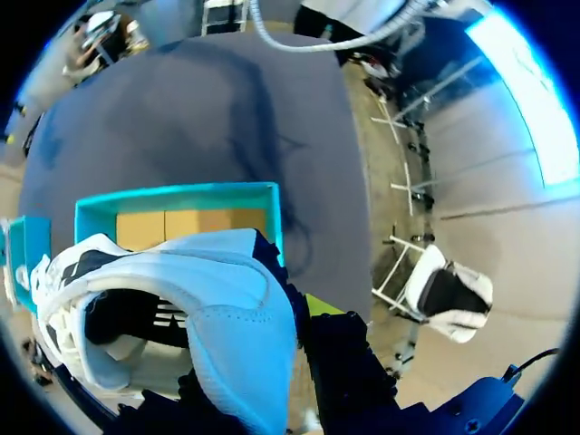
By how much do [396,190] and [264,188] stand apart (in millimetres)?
1462

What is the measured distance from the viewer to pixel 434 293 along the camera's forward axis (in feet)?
2.545

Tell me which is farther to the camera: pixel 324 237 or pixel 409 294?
pixel 409 294

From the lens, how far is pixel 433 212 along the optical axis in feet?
4.353

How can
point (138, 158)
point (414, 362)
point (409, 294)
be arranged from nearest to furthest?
point (138, 158) < point (409, 294) < point (414, 362)

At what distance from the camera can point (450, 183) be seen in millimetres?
1121

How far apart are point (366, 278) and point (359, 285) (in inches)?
0.99

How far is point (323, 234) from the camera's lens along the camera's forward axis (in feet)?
1.320

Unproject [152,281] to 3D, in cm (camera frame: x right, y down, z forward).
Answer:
(-5.9, 2.6, 6.5)

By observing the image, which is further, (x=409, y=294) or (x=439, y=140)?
(x=439, y=140)

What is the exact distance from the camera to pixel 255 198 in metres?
0.302

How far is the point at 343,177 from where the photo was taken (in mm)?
423

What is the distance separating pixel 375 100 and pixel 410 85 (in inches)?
17.72

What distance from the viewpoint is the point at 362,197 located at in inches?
16.86

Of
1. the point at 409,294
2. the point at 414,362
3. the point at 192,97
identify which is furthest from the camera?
the point at 414,362

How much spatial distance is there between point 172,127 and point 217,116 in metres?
0.115

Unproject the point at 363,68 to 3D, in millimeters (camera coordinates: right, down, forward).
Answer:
(830, -1687, 1479)

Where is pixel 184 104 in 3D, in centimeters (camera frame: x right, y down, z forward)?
(-26.2, -29.6, 36.4)

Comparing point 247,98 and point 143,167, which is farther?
point 247,98

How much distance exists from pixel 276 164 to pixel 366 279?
33.4 centimetres

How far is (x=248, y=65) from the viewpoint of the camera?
1.329ft

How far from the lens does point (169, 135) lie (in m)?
0.354

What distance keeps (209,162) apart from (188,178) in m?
0.057
